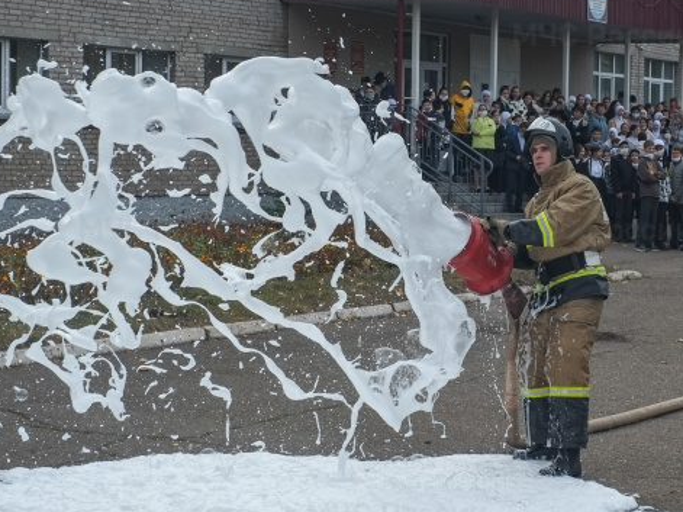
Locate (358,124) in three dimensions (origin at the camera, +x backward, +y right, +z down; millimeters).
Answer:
(-7362, 91, -686)

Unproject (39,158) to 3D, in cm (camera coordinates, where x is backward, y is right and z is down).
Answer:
(-2193, -459, -148)

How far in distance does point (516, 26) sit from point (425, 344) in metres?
24.8

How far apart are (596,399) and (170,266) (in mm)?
6881

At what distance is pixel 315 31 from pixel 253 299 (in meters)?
20.4

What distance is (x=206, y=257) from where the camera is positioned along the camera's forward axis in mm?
16213

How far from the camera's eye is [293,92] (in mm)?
7280

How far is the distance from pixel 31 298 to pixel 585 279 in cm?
763

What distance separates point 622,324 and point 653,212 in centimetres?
968

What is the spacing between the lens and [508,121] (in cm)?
2557

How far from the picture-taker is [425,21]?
98.1 feet

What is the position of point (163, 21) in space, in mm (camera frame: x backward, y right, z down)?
(-24342, -3026, -3997)

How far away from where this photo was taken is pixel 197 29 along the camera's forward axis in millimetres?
24902

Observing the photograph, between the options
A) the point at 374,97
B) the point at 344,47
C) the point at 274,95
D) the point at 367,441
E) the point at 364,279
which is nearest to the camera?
the point at 274,95

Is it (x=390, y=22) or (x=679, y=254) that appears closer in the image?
(x=679, y=254)

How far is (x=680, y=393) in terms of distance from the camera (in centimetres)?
1089

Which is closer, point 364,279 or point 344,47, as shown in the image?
point 364,279

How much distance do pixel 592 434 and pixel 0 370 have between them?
5.06 m

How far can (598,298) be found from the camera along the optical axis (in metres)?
8.06

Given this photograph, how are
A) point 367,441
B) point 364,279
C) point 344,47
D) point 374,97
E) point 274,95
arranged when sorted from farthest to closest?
point 344,47
point 374,97
point 364,279
point 367,441
point 274,95

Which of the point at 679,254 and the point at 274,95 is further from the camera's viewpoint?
the point at 679,254

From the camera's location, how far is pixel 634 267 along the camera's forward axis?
21008 millimetres

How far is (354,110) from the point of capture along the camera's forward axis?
287 inches
